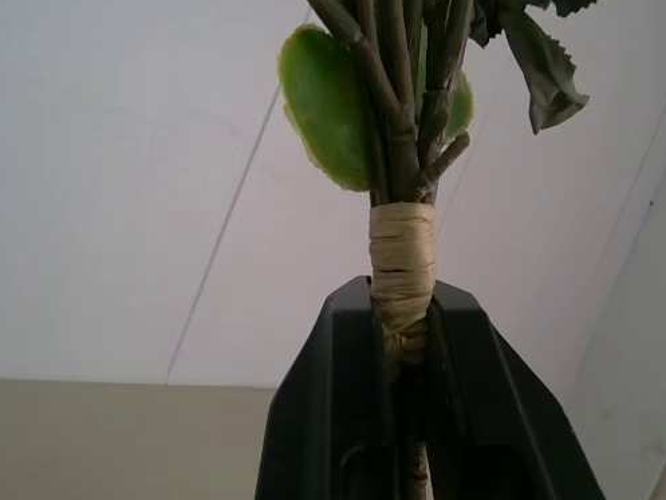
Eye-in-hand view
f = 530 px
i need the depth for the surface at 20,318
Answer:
447 millimeters
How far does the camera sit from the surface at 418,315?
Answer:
86 millimeters
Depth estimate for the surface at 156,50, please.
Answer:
451 millimeters
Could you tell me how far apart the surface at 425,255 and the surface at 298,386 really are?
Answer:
32 millimeters
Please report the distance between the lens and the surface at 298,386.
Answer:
69 millimeters
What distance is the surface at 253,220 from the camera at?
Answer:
593 millimeters
